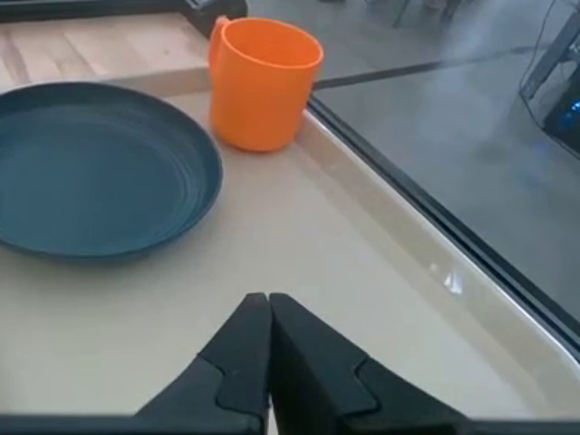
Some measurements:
Prompt: In the real world, how wide is the orange cup in metres?
Response: 0.087

Prompt: What's the camera's distance to the orange handle at x=224, y=21 in metres?
Response: 0.428

Prompt: What distance separates the orange cup from the camera in metres?
Response: 0.407

